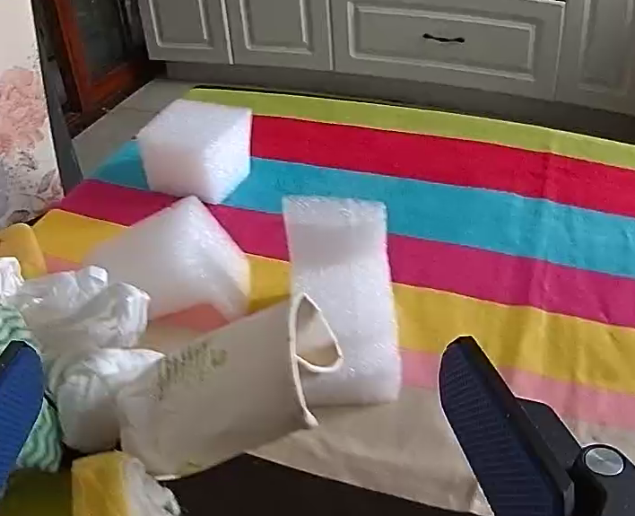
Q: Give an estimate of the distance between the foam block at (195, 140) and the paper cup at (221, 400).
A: Approx. 224 mm
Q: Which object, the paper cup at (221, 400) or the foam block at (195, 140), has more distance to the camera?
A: The foam block
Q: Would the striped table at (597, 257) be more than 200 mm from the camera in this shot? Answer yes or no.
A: Yes
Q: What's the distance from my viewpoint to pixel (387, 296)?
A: Approx. 273 mm
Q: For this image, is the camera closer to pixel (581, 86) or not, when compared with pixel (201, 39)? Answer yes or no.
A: Yes
